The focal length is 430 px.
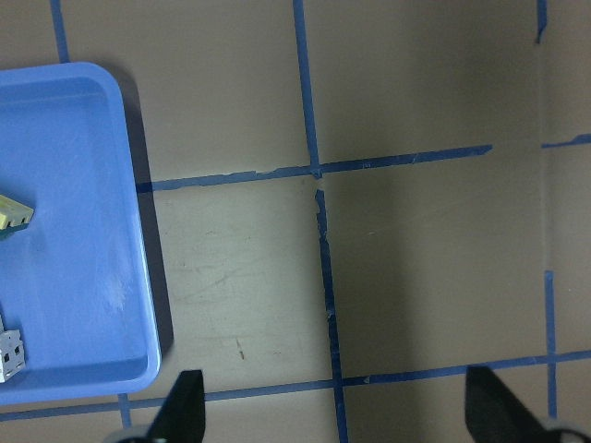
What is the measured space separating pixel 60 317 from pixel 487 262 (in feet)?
1.520

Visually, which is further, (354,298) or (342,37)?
(354,298)

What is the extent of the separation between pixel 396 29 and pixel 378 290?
0.269 metres

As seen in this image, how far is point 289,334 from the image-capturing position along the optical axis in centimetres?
46.9

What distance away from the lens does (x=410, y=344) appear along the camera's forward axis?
472mm

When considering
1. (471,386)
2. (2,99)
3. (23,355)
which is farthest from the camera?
(23,355)

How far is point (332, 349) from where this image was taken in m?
0.472

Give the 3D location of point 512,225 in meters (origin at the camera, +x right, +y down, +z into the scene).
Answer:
(0.228, 0.003, 0.456)

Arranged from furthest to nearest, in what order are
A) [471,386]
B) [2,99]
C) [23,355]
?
[23,355]
[2,99]
[471,386]

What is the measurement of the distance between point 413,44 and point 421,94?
0.163 feet

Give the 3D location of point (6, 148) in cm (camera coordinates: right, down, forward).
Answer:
(-29.9, -7.7, 43.6)

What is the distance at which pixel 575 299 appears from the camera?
1.536 ft

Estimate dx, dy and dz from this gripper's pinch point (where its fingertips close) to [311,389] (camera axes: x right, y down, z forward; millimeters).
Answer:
(3, 128, 317)

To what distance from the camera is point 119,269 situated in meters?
0.455

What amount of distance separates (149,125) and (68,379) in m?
0.281

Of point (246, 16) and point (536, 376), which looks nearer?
point (246, 16)

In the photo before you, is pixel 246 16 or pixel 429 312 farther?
pixel 429 312

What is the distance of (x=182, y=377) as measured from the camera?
14.0 cm

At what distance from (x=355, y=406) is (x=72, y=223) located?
1.201 ft

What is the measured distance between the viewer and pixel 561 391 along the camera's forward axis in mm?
483

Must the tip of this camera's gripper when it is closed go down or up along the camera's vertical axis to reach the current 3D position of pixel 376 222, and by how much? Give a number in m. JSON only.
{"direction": "up", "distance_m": 0.058}

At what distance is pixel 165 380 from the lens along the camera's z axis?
47.4 centimetres

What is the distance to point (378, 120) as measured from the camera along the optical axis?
1.441ft

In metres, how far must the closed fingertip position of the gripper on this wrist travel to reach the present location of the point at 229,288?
0.313

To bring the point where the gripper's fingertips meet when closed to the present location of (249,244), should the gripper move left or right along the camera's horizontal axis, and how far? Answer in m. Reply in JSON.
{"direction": "left", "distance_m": 0.064}

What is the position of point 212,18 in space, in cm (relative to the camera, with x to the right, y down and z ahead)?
(-8.4, -20.2, 42.3)

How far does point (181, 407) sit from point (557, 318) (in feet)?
1.565
